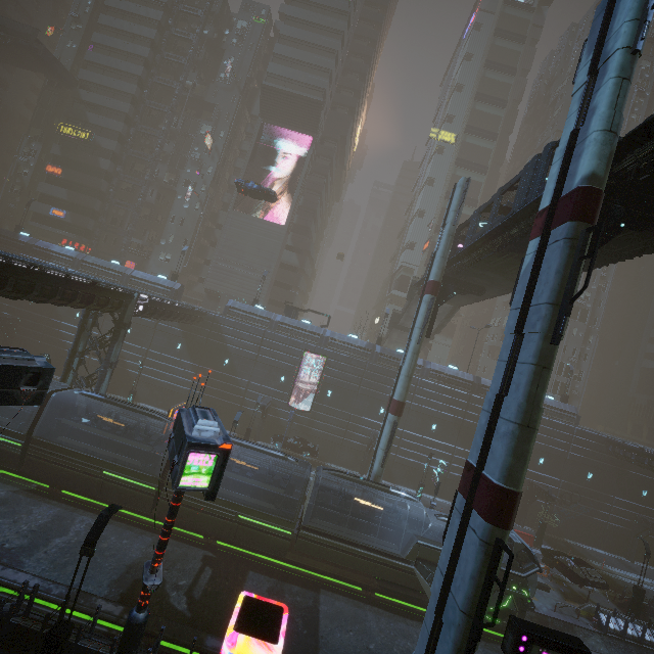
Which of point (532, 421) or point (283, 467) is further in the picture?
point (283, 467)

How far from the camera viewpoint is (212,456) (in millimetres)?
8297

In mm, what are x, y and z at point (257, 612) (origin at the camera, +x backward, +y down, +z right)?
(-9664, 8441, -2069)

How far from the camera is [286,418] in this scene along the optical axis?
36.4m

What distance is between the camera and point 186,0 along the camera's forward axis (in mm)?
52344

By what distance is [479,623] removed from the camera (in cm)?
866

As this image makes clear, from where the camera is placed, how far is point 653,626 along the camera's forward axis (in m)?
22.2

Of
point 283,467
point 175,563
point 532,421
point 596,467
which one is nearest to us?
point 532,421

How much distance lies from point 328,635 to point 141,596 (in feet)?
38.5

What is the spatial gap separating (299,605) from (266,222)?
44.5m

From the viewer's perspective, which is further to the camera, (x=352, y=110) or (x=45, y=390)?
(x=352, y=110)

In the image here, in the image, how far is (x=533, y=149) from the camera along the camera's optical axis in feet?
218

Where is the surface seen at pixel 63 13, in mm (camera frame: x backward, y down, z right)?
(-59875, -57349, -48181)

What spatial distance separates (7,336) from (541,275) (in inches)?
1960

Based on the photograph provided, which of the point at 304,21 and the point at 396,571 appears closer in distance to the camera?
the point at 396,571

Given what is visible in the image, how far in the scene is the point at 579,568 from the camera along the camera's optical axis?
84.4 feet

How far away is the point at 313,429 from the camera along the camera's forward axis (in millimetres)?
36281

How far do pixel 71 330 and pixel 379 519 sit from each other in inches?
1502

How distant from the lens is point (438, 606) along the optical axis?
9.96 metres

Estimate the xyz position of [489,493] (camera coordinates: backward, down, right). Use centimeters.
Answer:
(-934, 474, 466)

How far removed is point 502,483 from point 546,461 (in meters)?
34.8

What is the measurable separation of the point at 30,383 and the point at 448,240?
78.6ft

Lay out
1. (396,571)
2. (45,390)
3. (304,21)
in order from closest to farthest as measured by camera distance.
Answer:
(45,390) → (396,571) → (304,21)
